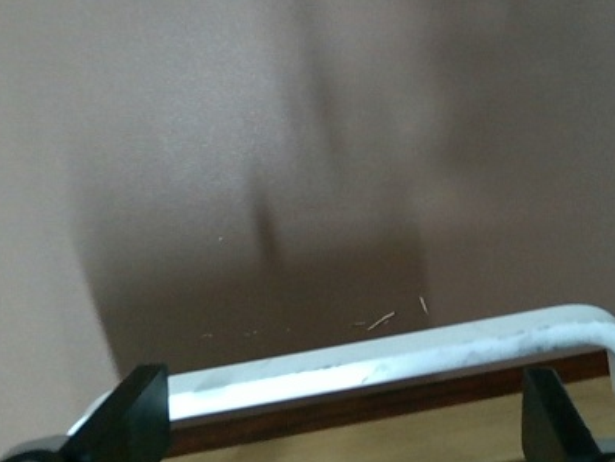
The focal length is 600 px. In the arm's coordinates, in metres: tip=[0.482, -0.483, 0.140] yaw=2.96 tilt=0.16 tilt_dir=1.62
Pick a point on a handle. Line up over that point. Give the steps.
Handle: at (396, 360)
Where the gripper would land: (347, 378)
Gap right in the image: about 0.015 m
Gap up in the image: about 0.004 m
Image right, in the arm's axes = (cos(yaw), sin(yaw)) = (cos(2.96), sin(2.96)) = (-0.984, 0.181)
Image up, in the arm's axes = (-sin(yaw), cos(yaw)) = (-0.181, -0.984)
Move = gap right * image right + gap up * image up = 0.015 * (-0.984, 0.181) + 0.004 * (-0.181, -0.984) = (-0.015, -0.001) m
New position = tip + move = (0.482, -0.483) + (-0.015, -0.001) = (0.467, -0.484) m
Length of the move = sqrt((-0.015)^2 + (-0.001)^2) = 0.015 m
Lined up already (within 0.02 m)? 0.015 < 0.02, so yes
